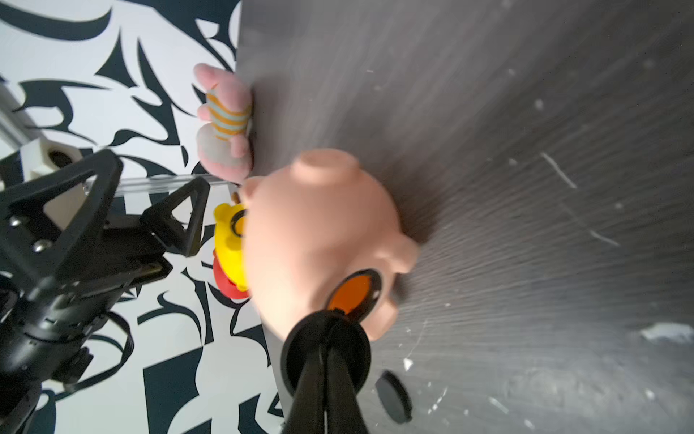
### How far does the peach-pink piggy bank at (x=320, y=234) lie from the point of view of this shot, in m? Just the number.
0.122

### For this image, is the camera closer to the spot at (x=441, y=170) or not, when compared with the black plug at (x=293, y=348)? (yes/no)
No.

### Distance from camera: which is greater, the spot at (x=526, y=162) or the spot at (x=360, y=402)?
spot at (x=360, y=402)

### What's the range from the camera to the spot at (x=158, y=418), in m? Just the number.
0.585

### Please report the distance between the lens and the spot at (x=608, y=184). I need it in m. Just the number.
0.083

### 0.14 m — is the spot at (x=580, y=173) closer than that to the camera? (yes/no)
Yes.

